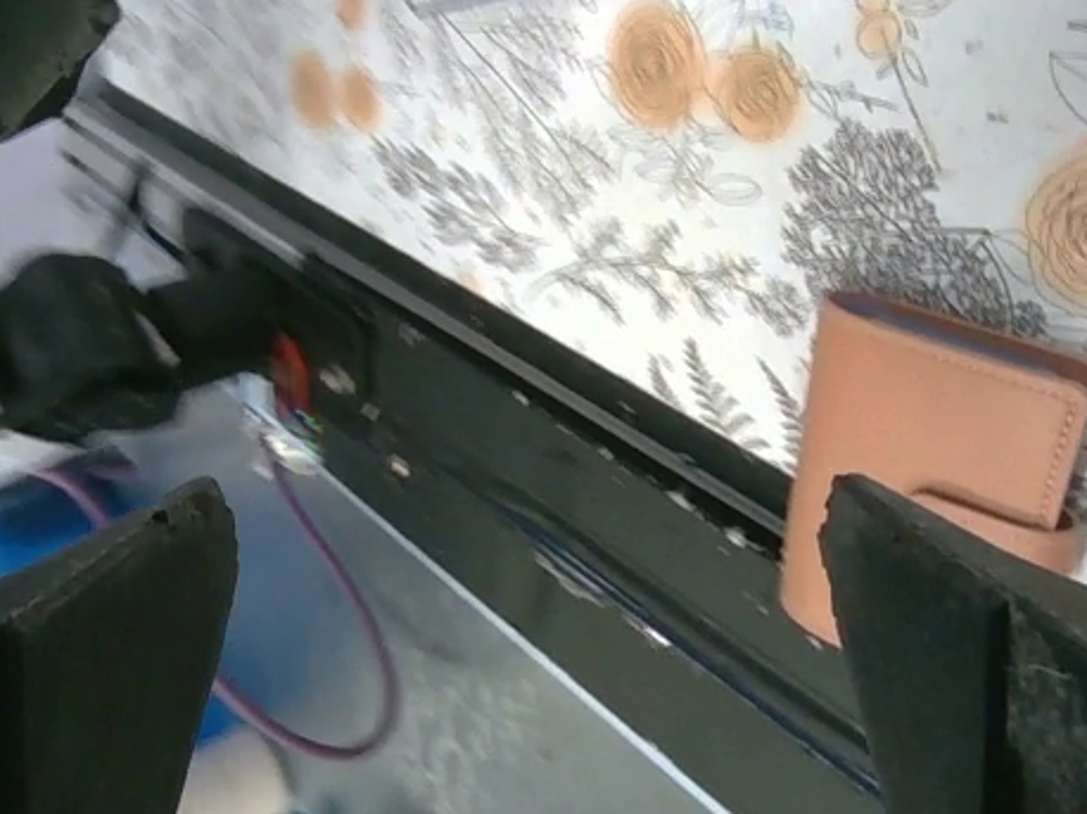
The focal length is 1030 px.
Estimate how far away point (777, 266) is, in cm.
31.7
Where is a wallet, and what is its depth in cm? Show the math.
Pixel: (948, 407)
Edges: (798, 460), (1063, 501)
Apparent size = √((1063 − 798)² + (501 − 460)²) = 268 px
True size ≈ 7.4 cm
Depth = focal length × true size / apparent size = 1030 × 7.4 / 268 = 28.4 cm
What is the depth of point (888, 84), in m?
0.27
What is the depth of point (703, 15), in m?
0.31
